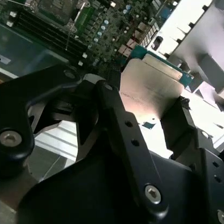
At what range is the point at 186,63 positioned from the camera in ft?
1.50

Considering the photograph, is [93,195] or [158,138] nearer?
[93,195]

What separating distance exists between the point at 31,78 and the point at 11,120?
0.03 m

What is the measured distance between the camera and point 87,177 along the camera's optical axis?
69mm

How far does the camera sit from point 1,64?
330mm

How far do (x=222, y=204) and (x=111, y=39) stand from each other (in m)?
0.40

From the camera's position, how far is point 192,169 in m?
0.09

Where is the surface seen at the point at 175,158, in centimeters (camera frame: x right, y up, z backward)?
(3.7, -2.7, -12.2)

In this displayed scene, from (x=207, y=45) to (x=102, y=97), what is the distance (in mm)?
417

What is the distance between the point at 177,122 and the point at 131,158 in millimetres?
73

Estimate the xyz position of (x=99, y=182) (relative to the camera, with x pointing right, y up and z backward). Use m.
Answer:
(-0.004, -0.022, -0.069)

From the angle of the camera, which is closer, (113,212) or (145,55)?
(113,212)

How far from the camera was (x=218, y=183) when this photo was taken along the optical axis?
0.08m

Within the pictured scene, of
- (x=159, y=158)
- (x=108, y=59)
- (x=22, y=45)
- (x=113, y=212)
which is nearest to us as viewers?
(x=113, y=212)

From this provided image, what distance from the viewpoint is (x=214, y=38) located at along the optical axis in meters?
0.42

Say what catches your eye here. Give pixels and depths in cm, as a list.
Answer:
- cpu [149, 88]: 13.8 cm

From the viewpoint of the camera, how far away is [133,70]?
133 mm

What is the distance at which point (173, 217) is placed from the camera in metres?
0.07
